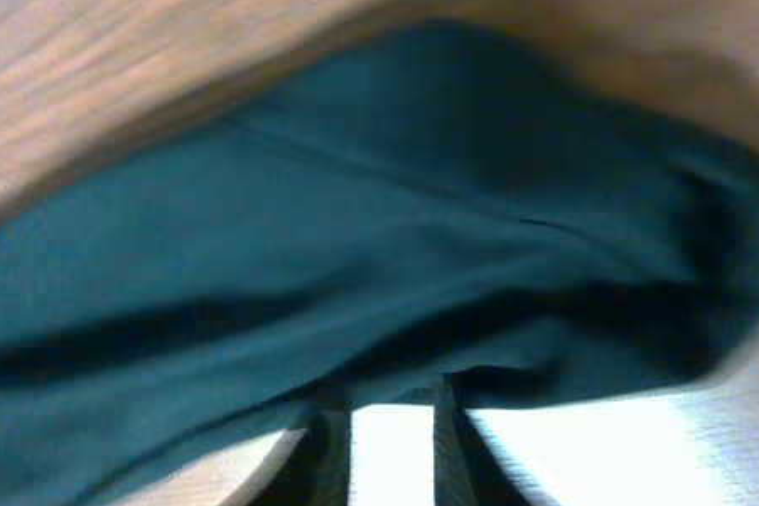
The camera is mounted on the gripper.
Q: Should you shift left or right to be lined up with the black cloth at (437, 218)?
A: That's right.
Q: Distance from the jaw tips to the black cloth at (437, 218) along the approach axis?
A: It's 6.2 cm.
